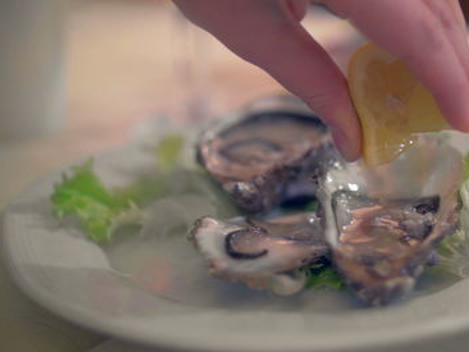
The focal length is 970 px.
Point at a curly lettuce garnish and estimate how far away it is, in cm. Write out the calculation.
Pixel: (113, 200)
Endpoints: (59, 218), (180, 156)
Size in the image = sqrt((180 - 59)^2 + (218 - 156)^2) = 136 px
True size ≈ 6.4 cm
Distance = focal length * true size / size in the image = 970 * 6.4 / 136 = 45.6 cm
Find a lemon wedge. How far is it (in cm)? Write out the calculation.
Pixel: (389, 104)
Endpoints: (367, 44), (405, 147)
Size in the image = sqrt((405 - 367)^2 + (147 - 44)^2) = 110 px
True size ≈ 4.5 cm
Distance = focal length * true size / size in the image = 970 * 4.5 / 110 = 39.7 cm
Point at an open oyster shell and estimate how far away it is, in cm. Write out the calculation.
Pixel: (391, 216)
Endpoints: (347, 282), (444, 139)
Size in the image = sqrt((444 - 347)^2 + (282 - 139)^2) = 173 px
True size ≈ 7.3 cm
Distance = focal length * true size / size in the image = 970 * 7.3 / 173 = 40.9 cm
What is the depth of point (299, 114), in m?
0.551
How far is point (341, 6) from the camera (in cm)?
36.3
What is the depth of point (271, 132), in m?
0.541
